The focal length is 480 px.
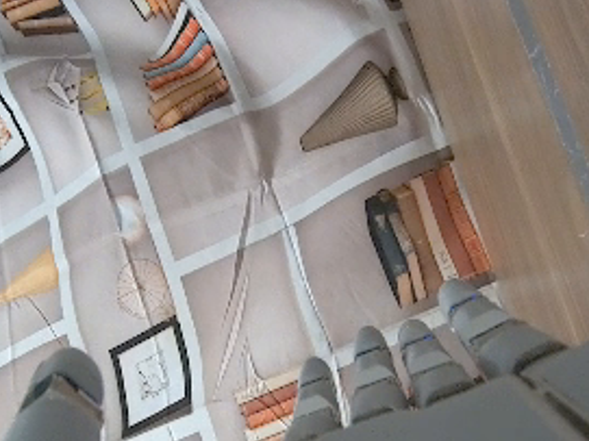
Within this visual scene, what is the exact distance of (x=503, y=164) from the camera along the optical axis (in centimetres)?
39.3

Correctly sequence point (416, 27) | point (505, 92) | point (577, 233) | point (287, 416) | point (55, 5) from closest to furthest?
point (577, 233), point (505, 92), point (287, 416), point (416, 27), point (55, 5)

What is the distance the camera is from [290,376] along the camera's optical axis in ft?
1.722

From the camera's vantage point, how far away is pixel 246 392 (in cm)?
53.0

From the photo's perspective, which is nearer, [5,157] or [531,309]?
[531,309]

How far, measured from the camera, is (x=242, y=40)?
0.666m

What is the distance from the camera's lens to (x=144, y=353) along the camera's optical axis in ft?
1.920

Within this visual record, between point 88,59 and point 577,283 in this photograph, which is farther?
point 88,59

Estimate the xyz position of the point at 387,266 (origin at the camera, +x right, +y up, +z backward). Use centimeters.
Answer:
(10.4, -4.9, -53.7)

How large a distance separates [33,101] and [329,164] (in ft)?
1.363

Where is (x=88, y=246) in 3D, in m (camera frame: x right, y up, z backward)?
(-0.263, -0.034, -0.618)

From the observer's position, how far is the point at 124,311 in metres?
0.595

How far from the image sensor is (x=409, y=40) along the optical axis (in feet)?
1.955

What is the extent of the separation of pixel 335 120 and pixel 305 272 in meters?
0.174

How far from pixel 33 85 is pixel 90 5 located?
0.143 meters

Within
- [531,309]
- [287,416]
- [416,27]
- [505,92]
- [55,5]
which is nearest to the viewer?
[505,92]

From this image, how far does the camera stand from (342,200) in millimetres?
568

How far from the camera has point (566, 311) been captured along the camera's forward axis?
0.336m

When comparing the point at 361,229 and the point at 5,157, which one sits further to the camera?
the point at 5,157

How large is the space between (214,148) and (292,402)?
0.993ft

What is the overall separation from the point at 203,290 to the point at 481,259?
323 millimetres

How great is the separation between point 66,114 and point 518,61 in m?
0.565

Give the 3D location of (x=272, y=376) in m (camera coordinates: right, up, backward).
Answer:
(-0.025, -0.164, -0.529)
